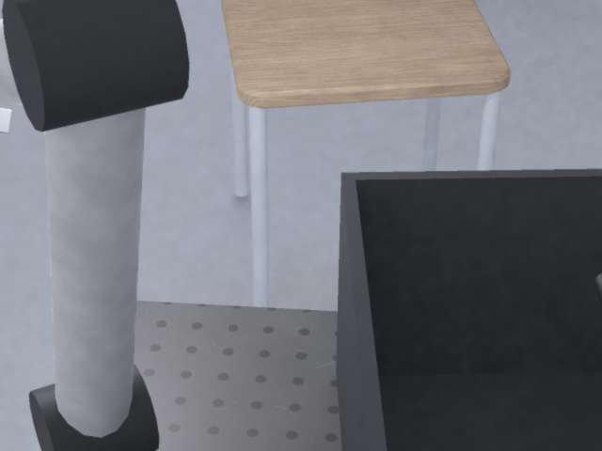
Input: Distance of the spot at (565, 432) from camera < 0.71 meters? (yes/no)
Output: No
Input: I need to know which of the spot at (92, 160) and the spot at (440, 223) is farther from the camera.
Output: That's the spot at (440, 223).
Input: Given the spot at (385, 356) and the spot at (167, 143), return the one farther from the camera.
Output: I think the spot at (167, 143).
